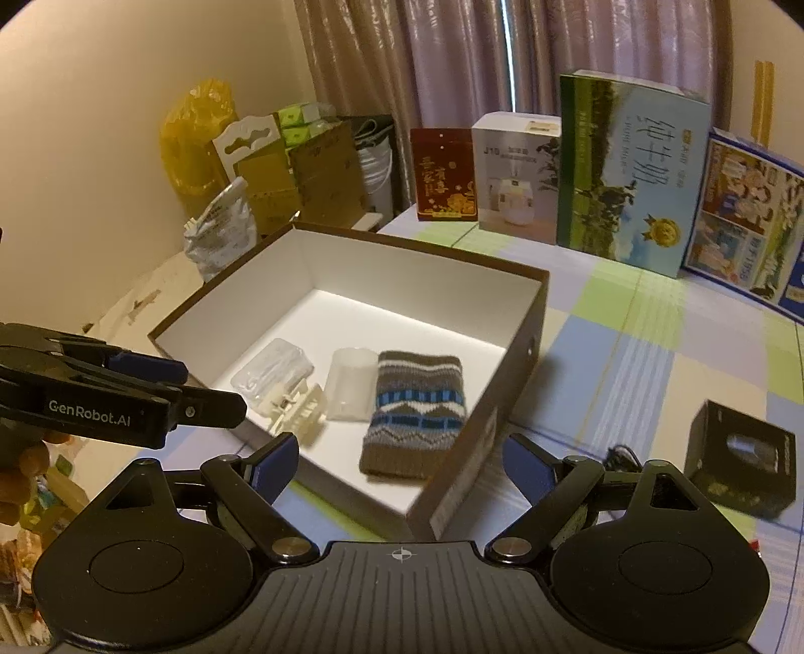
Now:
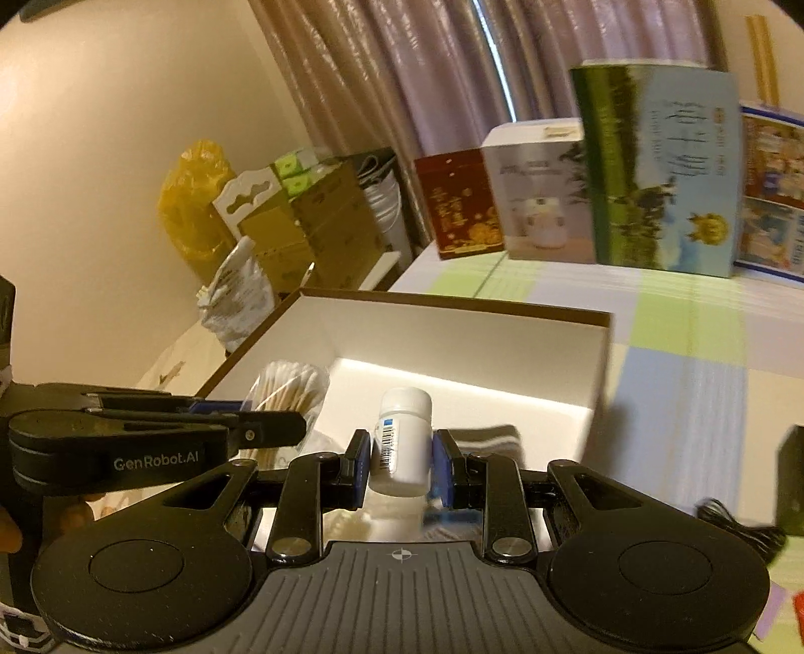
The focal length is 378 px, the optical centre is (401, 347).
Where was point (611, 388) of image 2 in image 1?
[546, 344]
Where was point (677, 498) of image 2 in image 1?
[593, 441]
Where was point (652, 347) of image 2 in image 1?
[590, 318]
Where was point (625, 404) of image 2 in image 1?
[557, 360]
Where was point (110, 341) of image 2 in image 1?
[92, 263]
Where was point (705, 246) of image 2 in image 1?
[656, 246]
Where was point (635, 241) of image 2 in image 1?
[593, 230]
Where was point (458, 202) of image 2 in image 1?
[442, 172]
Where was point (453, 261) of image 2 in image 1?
[429, 223]
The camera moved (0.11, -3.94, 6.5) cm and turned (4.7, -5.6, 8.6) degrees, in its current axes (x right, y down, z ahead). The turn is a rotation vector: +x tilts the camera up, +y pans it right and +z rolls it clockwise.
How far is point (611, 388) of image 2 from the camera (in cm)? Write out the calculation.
Same point in image 1: (546, 344)
Lens distortion: too large to triangulate
Depth ~ 32.7 cm
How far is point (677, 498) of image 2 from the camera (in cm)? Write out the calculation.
Same point in image 1: (593, 441)
Lens distortion: too large to triangulate
Depth ~ 22.6 cm
